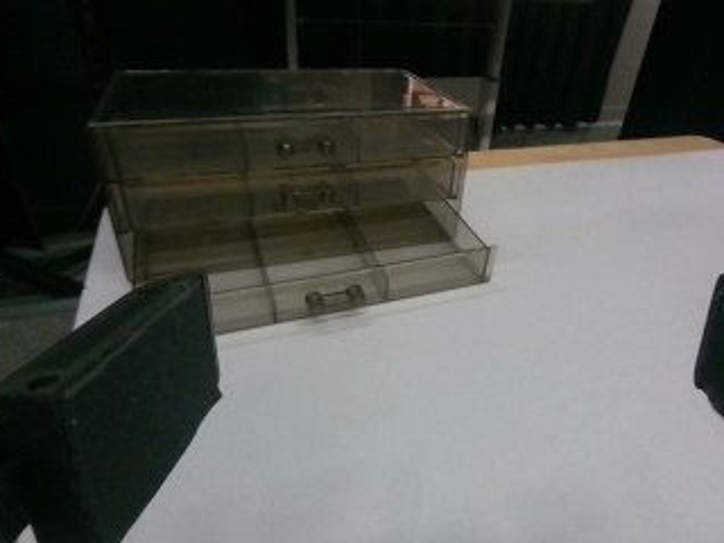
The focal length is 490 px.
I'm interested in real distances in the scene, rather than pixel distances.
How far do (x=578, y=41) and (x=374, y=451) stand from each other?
2427 millimetres

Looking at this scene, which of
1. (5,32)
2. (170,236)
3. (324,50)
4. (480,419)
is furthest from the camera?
(324,50)

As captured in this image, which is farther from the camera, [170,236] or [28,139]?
[28,139]

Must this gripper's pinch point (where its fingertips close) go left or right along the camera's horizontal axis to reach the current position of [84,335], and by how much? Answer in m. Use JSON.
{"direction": "left", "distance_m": 0.058}

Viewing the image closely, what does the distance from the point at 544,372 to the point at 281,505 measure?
15.6 centimetres

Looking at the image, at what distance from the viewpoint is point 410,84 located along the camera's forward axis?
417mm

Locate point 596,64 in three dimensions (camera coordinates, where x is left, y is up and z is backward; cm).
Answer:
(-111.6, 98.8, -222.9)

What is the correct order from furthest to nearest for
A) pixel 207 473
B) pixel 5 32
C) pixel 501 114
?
pixel 501 114, pixel 5 32, pixel 207 473

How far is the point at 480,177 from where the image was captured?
0.488m

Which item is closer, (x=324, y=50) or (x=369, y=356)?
(x=369, y=356)

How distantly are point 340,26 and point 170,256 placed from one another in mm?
1485

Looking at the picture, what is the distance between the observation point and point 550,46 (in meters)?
2.113

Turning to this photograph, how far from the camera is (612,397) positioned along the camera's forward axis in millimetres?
254

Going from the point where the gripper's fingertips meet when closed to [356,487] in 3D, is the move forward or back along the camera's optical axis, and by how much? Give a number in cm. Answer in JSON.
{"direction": "forward", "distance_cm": 10.2}

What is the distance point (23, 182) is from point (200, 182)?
1314mm

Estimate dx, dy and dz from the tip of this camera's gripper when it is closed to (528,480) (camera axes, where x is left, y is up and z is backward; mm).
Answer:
(-54, -88, -103)

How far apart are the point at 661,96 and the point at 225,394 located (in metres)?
1.559

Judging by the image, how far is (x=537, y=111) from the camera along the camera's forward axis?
7.464ft

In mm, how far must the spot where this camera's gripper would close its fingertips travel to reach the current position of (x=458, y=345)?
184

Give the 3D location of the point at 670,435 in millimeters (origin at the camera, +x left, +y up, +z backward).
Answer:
(-156, -83, -233)

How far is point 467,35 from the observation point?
1.736m

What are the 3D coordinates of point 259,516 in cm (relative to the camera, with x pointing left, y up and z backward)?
(4.1, -9.9, -20.2)

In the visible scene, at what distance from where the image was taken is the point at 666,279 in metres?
0.347

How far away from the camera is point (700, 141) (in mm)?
653

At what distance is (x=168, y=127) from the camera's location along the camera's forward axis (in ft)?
0.949

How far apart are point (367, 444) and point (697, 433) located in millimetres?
169

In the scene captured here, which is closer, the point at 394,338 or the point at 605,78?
the point at 394,338
